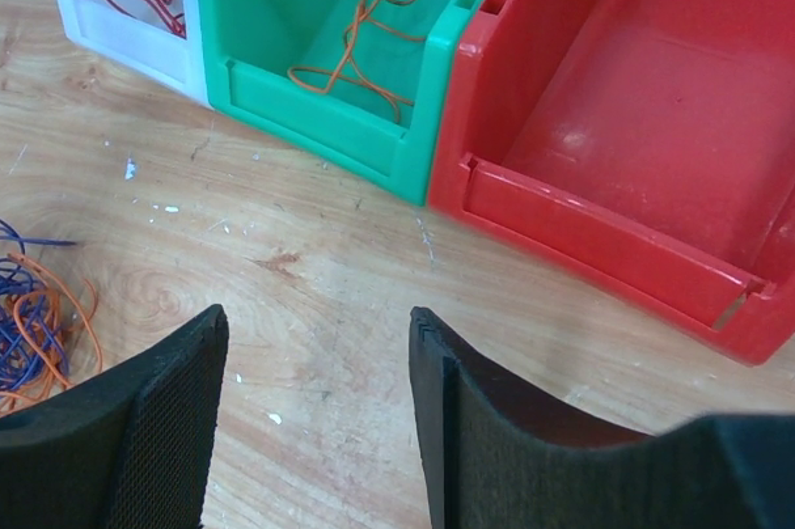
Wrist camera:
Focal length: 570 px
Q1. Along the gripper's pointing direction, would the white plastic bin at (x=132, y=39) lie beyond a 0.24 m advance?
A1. No.

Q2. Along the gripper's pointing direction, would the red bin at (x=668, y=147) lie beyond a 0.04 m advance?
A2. Yes.

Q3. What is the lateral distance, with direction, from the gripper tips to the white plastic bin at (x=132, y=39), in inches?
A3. Estimate: 4.0 in left.

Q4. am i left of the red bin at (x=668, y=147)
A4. Yes.

